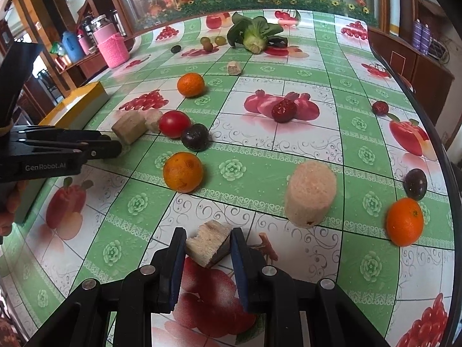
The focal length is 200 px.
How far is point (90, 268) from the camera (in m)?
0.139
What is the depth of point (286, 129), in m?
0.177
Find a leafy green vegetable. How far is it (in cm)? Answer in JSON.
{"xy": [247, 32], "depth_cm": 29.4}
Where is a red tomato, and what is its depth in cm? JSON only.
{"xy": [174, 122], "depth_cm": 18.6}
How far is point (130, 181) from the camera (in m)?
0.184
